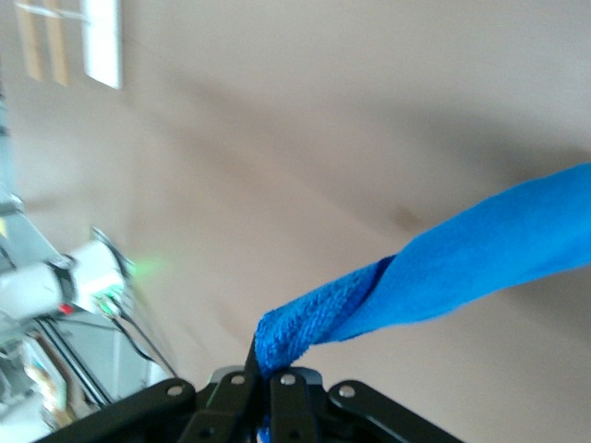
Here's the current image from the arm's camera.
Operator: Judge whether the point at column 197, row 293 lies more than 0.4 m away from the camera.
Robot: yes
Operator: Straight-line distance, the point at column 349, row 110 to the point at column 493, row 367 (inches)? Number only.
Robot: 14.3
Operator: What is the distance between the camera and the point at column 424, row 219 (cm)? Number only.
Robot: 43.5
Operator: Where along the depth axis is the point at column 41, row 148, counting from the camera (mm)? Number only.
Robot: 1096
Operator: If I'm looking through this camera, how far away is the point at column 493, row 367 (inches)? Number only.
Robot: 16.9
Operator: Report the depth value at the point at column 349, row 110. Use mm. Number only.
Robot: 456
